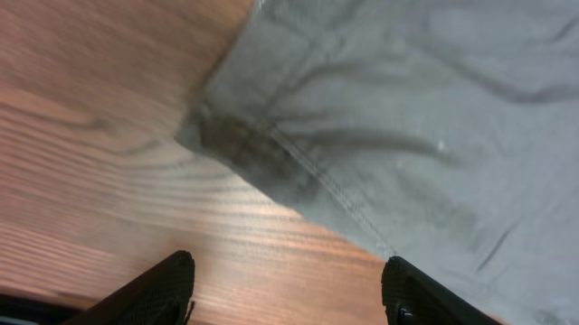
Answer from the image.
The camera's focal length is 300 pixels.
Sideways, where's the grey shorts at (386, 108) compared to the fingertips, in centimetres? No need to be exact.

7 cm to the right

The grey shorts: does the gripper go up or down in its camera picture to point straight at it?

up

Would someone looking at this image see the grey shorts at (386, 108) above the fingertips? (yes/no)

yes

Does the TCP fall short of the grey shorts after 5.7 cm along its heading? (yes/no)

yes

